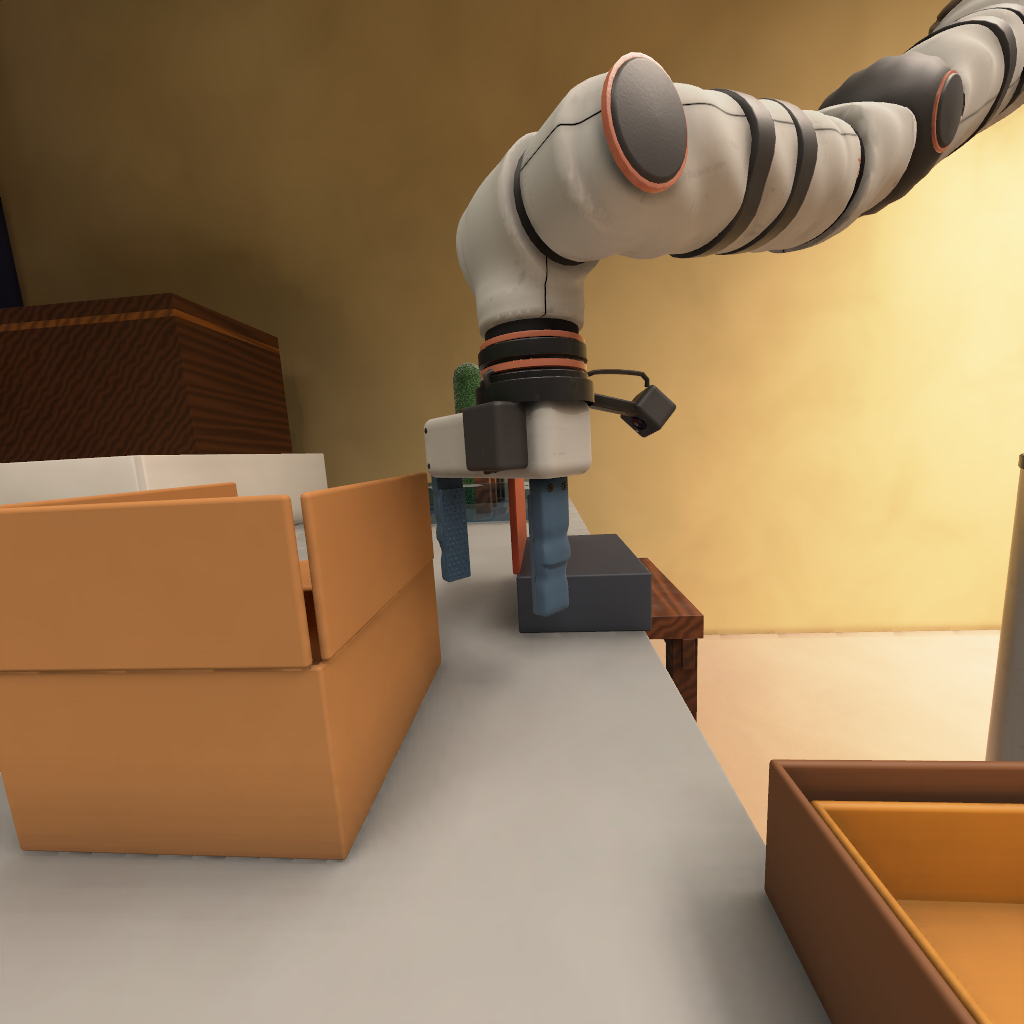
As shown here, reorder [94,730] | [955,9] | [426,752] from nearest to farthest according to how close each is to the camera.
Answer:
[94,730] < [426,752] < [955,9]

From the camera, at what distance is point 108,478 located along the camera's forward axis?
63.9 cm

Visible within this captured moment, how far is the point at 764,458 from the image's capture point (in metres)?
1.808

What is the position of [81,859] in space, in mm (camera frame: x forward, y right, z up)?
(163, -173, -139)

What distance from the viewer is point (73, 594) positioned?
0.477 ft

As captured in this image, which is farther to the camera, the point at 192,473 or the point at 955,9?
the point at 192,473

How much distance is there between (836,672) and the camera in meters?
1.579

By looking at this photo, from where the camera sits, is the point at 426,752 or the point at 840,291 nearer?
the point at 426,752

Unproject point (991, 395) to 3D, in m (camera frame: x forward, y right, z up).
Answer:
(1.702, 2.008, 0.488)

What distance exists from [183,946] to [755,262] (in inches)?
88.95

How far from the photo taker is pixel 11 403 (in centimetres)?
132.5

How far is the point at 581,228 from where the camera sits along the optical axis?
0.576ft

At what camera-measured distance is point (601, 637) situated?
12.95 inches

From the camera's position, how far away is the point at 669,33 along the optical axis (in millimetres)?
1601

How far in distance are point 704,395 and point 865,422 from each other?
691mm

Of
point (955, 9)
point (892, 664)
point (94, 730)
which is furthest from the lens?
point (892, 664)

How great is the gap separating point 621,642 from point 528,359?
225 millimetres

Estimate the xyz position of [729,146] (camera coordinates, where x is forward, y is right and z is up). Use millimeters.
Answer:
(175, 94, 157)

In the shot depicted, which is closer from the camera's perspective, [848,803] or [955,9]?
[848,803]

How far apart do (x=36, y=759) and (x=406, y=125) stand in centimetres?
234.8

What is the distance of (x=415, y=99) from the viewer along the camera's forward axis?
1704 millimetres

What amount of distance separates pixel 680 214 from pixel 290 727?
0.264 m

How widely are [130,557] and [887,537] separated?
2470mm
